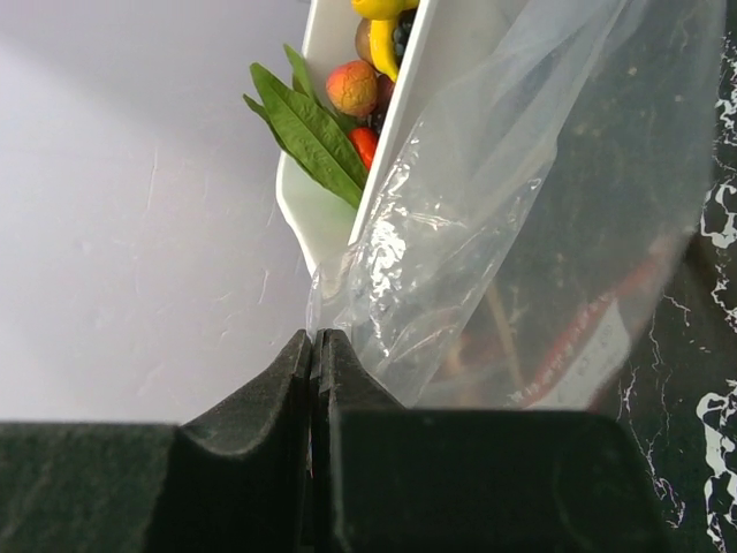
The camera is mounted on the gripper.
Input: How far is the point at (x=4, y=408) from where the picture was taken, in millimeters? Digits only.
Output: 671
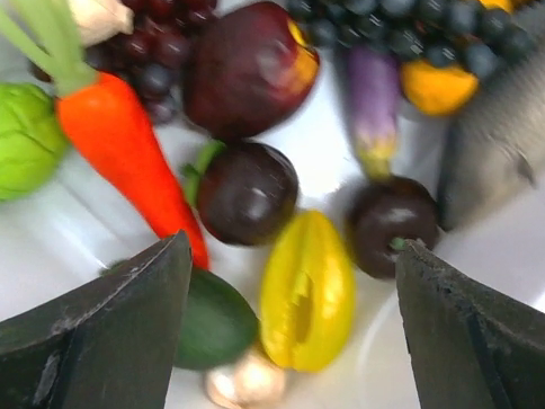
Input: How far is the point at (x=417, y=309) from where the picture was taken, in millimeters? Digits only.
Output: 119
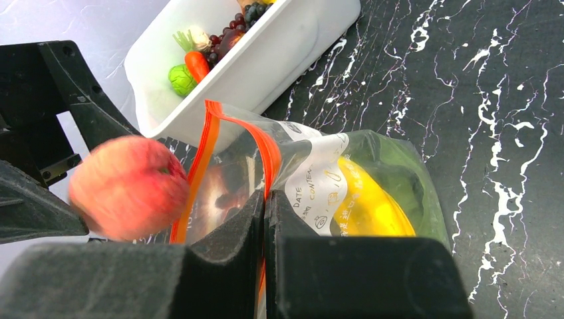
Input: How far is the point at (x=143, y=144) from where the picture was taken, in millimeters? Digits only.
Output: 171
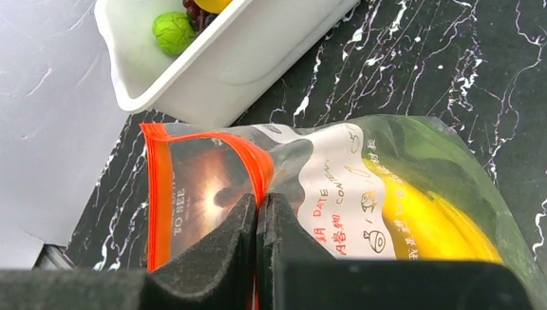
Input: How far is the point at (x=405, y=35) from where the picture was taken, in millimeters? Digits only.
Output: 465
